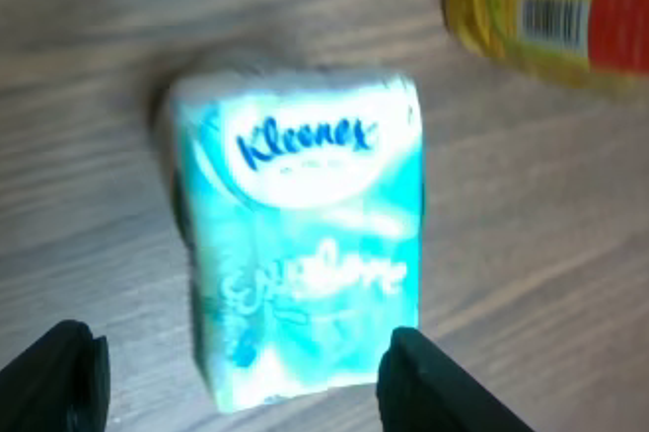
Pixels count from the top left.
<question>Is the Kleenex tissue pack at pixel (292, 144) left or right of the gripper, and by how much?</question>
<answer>right by 13 mm</answer>
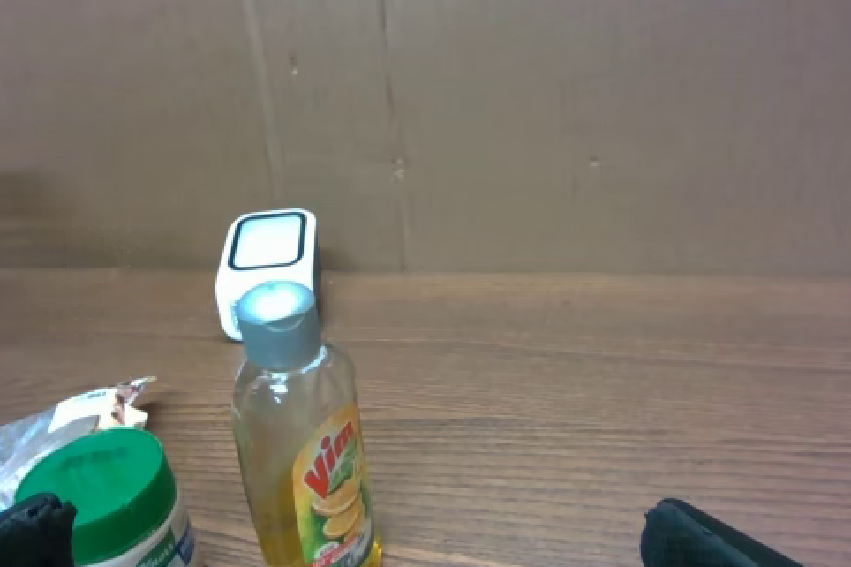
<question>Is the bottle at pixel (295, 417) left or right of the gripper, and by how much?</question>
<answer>left by 30 mm</answer>
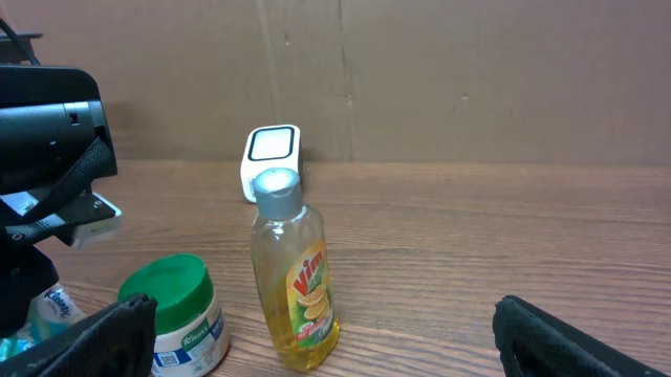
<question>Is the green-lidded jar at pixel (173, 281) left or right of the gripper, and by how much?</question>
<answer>left by 120 mm</answer>
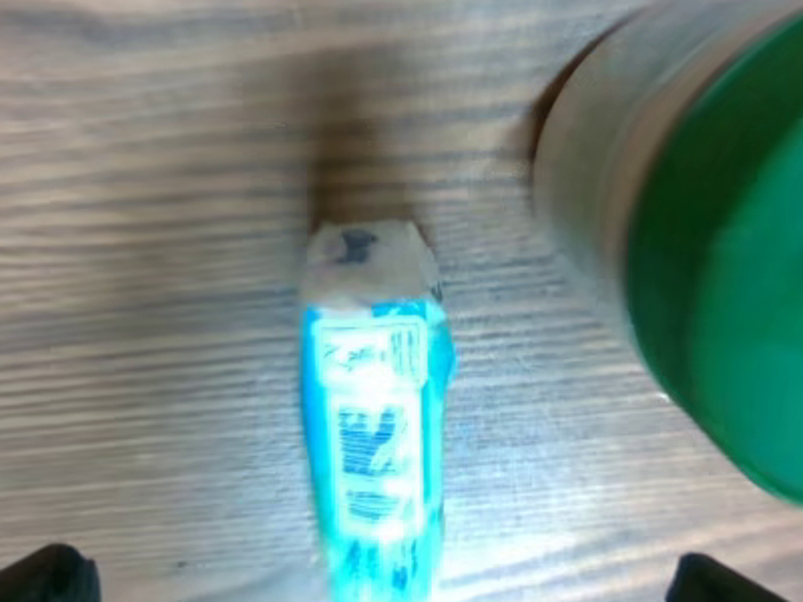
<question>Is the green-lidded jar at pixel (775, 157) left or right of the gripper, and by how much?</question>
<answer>right by 43 mm</answer>
